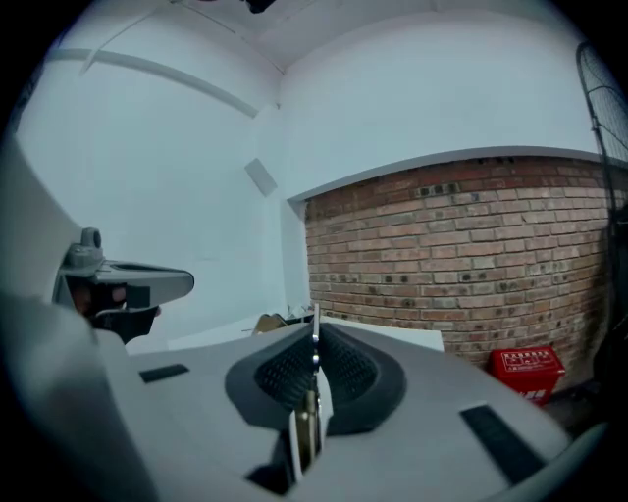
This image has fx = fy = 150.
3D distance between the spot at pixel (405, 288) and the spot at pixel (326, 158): 79.0 cm
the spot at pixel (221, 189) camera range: 70.8 cm
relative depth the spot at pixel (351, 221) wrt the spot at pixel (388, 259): 11.6 cm
